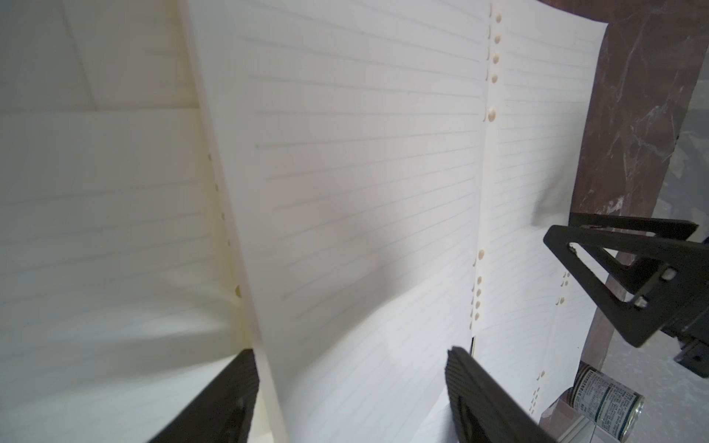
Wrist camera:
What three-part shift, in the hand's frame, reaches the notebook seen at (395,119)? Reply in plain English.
Roughly 0.7 in to the right, 3.0 in up and 1.7 in forward.
